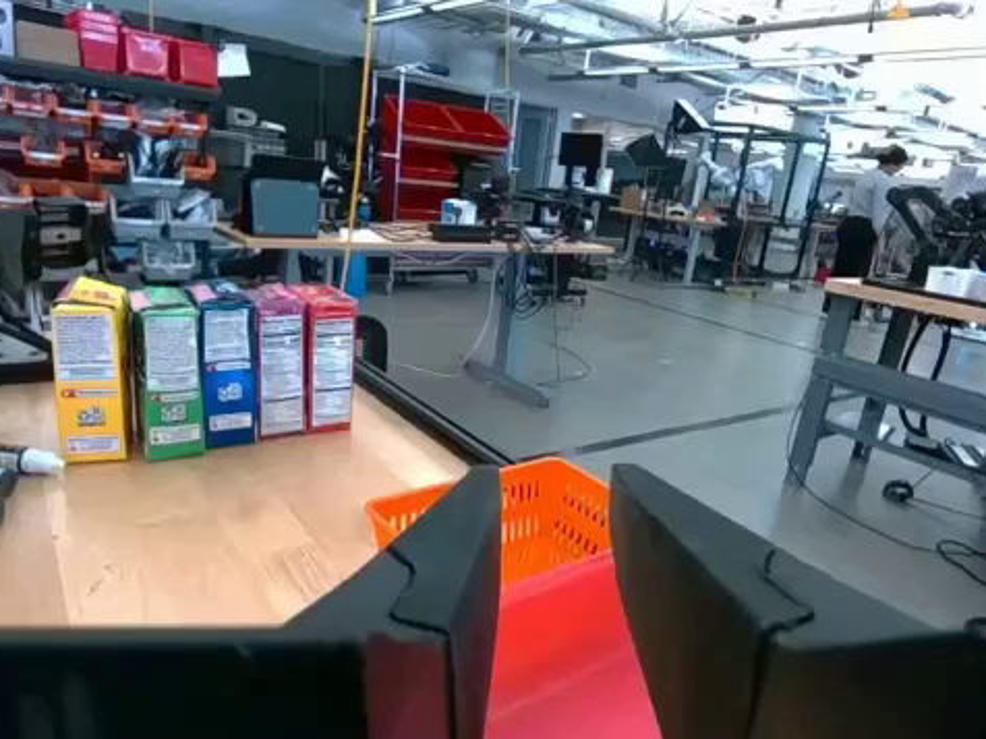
what sideways move puts the gripper in line with the orange tray @ <554, 497> (inches)? Reply in plain English. Just about 1.4 in to the right.
